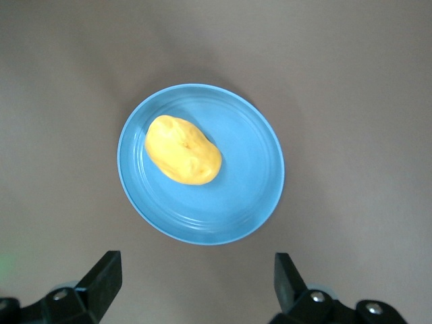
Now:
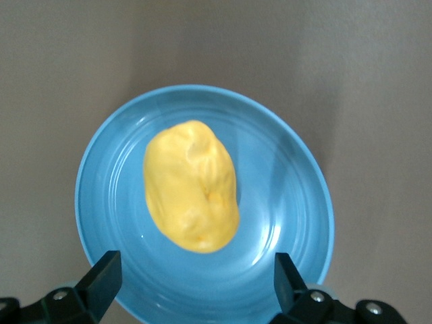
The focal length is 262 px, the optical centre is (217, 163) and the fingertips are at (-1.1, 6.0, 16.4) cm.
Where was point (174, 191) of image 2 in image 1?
[171, 156]
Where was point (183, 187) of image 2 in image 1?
[173, 150]
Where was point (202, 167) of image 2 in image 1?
[174, 134]
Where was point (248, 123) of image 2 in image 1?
[186, 98]
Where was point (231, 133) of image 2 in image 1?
[182, 109]
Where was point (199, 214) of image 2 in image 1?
[191, 158]
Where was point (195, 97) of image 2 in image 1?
[150, 106]
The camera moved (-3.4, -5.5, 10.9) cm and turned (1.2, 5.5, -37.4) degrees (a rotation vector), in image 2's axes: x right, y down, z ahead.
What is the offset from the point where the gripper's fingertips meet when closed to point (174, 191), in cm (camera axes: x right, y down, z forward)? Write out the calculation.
In image 1: (171, 156)
Lens distortion: small
Without the rotation = (171, 156) rotated by (-1.2, -5.5, 37.4) degrees = (159, 126)
Disparity in y = 126 − 191 = -65 px
Pixels from centre = 126 − 163 = -37 px
Depth = (focal length × move down − pixels from centre × move ahead) ÷ disparity = (262 × (-5.5) − (-37) × 10.9) ÷ (-65) = (-1441 − (-403.3)) ÷ (-65) = -1037.7 ÷ (-65) = 16.0 cm
Right of the camera = (x − centre x) × depth ÷ focal length = (174 − 217) × 16.0 ÷ 262 = -2.6 cm
Down from the camera = (y − centre y) × depth ÷ focal length = (191 − 163) × 16.0 ÷ 262 = 1.7 cm
From the fingertips = (right, down, depth) − fingertips = (-2.6, 1.7, 16.0) − (-1.1, 6.0, 16.4) = (-1.5, -4.3, -0.4) cm
If I closed now, would that point be between the fingertips? no
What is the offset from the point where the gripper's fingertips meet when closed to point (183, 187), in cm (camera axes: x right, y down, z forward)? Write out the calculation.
In image 1: (173, 150)
Lens distortion: small
Without the rotation = (173, 150) rotated by (-1.2, -5.5, 37.4) degrees = (164, 122)
Disparity in y = 122 − 187 = -65 px
Pixels from centre = 122 − 163 = -41 px
Depth = (focal length × move down − pixels from centre × move ahead) ÷ disparity = (262 × (-5.5) − (-41) × 10.9) ÷ (-65) = (-1441 − (-446.9)) ÷ (-65) = -994.1 ÷ (-65) = 15.3 cm
Right of the camera = (x − centre x) × depth ÷ focal length = (183 − 217) × 15.3 ÷ 262 = -2.0 cm
Down from the camera = (y − centre y) × depth ÷ focal length = (187 − 163) × 15.3 ÷ 262 = 1.4 cm
From the fingertips = (right, down, depth) − fingertips = (-2.0, 1.4, 15.3) − (-1.1, 6.0, 16.4) = (-0.9, -4.6, -1.1) cm
If I closed now, would that point be between the fingertips? no
